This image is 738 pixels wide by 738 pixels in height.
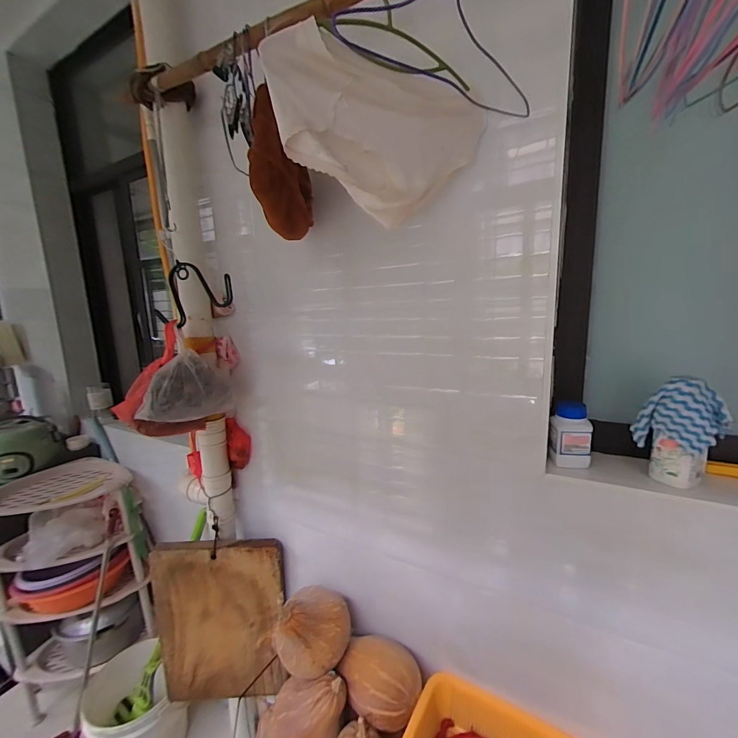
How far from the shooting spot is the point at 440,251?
2209 millimetres

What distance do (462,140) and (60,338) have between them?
1646 millimetres

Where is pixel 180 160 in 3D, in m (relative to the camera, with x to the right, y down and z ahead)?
(-0.487, -0.536, 0.906)

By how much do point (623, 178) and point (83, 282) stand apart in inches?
68.64

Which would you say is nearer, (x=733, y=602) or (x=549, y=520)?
(x=733, y=602)

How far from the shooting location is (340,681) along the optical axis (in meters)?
0.791

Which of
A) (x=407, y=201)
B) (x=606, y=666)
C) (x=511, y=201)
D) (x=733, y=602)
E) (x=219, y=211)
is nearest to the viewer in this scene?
(x=407, y=201)

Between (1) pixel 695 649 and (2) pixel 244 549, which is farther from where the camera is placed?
(2) pixel 244 549

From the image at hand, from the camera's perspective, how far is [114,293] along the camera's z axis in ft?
5.010

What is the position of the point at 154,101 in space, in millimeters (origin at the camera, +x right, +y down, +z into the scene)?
(-498, -620, 814)

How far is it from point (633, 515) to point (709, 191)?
68.3cm

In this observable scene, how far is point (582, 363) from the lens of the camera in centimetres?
72.7

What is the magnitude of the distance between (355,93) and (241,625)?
137.8cm

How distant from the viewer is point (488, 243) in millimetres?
1983

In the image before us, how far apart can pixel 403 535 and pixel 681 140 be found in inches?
46.54

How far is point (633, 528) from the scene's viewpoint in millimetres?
821

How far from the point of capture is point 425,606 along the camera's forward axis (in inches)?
39.91

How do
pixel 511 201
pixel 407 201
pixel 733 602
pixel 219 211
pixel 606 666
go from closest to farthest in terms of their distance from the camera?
pixel 407 201
pixel 733 602
pixel 606 666
pixel 219 211
pixel 511 201

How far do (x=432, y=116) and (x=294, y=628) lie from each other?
1043 mm

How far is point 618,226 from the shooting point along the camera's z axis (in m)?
0.664

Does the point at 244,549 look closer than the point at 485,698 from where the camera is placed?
No

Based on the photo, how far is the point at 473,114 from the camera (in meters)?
0.561

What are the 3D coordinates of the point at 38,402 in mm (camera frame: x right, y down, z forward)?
(-1412, 145, 1500)
